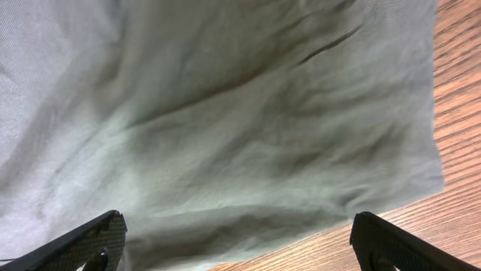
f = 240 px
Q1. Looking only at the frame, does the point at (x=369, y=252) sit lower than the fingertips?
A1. Yes.

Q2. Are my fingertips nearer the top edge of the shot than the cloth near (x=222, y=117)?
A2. No.

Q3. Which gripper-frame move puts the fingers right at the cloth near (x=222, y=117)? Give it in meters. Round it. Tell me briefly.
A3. About 0.01 m left, 0.02 m up and 0.05 m forward.

